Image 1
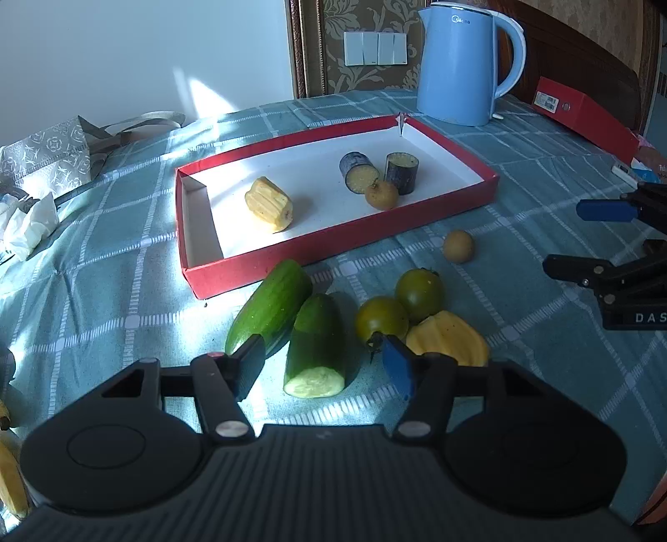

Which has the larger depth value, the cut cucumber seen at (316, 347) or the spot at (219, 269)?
The spot at (219, 269)
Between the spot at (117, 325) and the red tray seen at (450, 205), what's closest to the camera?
The spot at (117, 325)
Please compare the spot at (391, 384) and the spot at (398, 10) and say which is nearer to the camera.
The spot at (391, 384)
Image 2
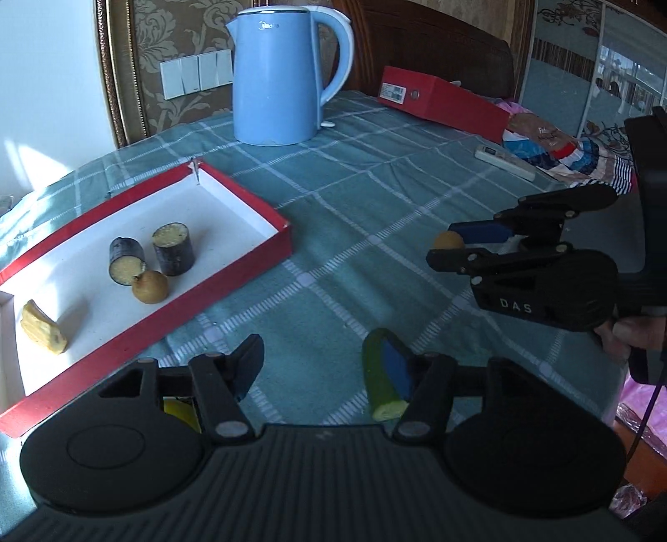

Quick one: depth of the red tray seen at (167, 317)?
About 20.2 cm
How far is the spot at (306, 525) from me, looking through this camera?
About 3.5 cm
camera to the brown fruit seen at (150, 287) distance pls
About 21.7 cm
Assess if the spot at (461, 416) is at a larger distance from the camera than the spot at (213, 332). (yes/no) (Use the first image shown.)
No
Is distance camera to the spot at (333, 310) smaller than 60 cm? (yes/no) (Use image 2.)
Yes
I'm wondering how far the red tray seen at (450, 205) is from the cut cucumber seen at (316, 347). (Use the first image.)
About 19.1 cm
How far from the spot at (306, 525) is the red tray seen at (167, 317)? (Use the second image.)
About 20.0 cm
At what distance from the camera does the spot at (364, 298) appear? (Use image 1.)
About 22.6 cm
